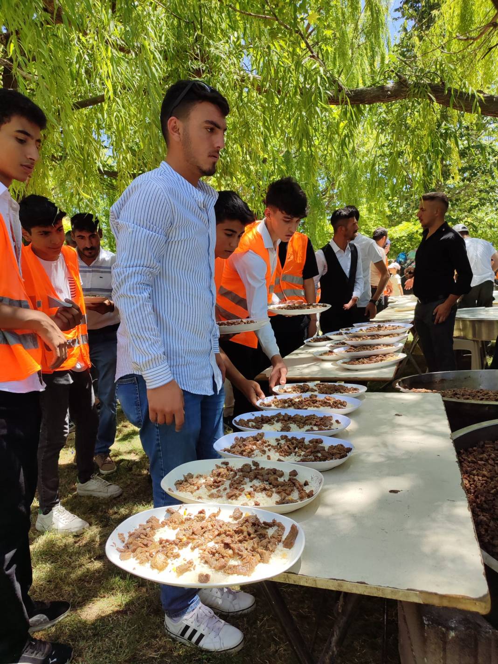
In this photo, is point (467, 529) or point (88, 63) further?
point (88, 63)

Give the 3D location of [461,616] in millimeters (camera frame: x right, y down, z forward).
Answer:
(470, 627, 1066)

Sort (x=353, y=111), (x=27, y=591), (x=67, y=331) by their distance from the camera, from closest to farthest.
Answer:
(x=27, y=591) → (x=67, y=331) → (x=353, y=111)

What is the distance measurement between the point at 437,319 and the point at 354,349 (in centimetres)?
112

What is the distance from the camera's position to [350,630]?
2008 millimetres

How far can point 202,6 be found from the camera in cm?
361

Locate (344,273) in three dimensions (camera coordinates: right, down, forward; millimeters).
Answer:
(1008, -619, 5109)

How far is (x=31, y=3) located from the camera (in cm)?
208

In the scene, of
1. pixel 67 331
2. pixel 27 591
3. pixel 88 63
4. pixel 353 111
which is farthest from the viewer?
pixel 353 111

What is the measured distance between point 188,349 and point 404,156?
4399 millimetres

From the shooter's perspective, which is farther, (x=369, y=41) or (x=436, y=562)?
(x=369, y=41)

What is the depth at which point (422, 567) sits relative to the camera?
103cm

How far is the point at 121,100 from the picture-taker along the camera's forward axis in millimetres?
3600

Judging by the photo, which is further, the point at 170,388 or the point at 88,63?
the point at 88,63

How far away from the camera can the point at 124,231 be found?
1.47m

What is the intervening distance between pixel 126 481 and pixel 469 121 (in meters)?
5.42

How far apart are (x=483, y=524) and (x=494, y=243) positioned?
15549mm

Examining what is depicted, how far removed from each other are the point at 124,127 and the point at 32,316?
2.51 m

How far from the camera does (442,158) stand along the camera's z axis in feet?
15.9

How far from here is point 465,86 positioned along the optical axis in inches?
180

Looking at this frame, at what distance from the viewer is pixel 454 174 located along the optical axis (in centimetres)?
511

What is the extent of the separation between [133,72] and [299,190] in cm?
146

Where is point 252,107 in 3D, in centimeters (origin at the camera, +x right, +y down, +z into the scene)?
(3, -206, 444)
